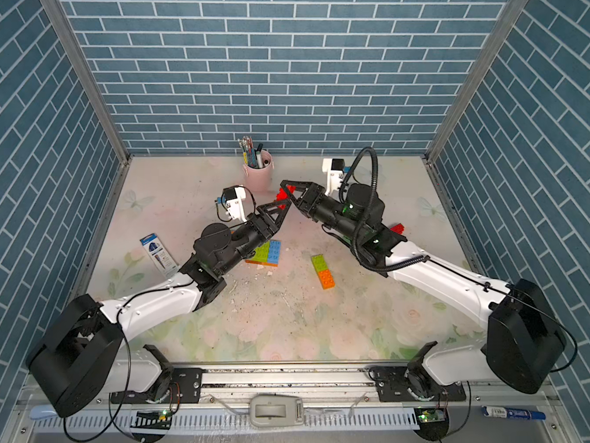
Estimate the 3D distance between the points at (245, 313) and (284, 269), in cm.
16.6
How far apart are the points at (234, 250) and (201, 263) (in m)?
0.08
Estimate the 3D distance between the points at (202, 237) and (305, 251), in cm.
46.3
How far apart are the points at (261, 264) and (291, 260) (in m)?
0.09
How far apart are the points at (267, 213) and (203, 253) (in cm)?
16.5
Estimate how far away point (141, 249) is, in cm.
97.6
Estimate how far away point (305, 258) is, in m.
0.97
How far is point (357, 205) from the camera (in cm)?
58.9
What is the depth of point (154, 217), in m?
1.07
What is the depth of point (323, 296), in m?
0.90
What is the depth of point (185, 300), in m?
0.57
